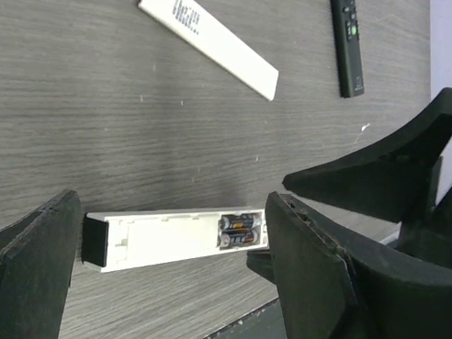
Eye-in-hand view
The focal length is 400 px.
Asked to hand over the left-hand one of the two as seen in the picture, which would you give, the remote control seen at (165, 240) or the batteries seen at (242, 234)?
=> The remote control
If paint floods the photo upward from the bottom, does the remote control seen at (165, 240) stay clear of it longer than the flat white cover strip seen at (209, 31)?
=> No
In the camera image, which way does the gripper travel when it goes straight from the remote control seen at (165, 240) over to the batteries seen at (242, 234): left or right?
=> Right
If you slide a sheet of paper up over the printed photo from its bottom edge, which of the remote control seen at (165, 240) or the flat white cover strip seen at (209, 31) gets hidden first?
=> The remote control
